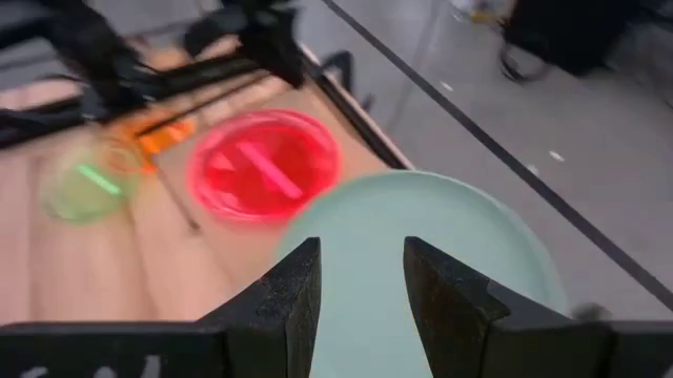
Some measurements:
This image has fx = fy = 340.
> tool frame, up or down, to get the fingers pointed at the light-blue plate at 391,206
Down.
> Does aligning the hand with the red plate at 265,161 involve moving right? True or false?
False.
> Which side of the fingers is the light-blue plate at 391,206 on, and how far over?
Right by 4.0 centimetres.
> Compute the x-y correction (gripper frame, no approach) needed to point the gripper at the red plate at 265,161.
Left by 8.8 centimetres and down by 4.8 centimetres.
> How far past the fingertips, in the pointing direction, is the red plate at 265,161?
27.5 centimetres.
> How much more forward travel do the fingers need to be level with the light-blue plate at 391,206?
18.5 centimetres.
